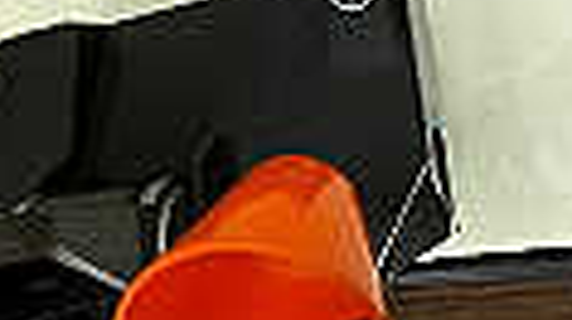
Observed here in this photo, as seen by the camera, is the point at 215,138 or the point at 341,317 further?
the point at 215,138

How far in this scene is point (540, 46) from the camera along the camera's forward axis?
2.094 feet

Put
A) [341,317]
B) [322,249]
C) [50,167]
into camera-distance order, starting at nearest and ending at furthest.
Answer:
[322,249] → [341,317] → [50,167]

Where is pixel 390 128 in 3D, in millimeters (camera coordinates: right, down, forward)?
(102, -31, 423)

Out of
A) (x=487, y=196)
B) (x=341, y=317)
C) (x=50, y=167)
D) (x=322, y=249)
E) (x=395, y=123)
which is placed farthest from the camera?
(x=487, y=196)

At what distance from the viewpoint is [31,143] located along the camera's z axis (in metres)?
0.576

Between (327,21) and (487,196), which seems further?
(487,196)

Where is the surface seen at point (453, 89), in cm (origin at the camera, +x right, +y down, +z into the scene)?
(25.9, -10.9, 66.0)

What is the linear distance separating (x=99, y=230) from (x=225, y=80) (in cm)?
21.8

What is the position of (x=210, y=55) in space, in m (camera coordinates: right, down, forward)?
(-0.085, -0.119, 0.501)

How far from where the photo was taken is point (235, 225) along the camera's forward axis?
0.145 metres

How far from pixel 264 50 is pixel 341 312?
14.23 inches

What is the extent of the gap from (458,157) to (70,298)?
0.565m

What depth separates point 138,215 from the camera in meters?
0.362

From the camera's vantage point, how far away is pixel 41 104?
584 mm

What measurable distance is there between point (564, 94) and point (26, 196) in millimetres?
759

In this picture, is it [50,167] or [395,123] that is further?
[50,167]

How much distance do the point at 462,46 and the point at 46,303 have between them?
0.624 meters

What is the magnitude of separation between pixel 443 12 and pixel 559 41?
0.181m

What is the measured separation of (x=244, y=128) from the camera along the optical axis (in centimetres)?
46.8

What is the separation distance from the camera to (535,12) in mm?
641

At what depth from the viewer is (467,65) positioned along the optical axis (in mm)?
664

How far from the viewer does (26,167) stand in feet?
1.872
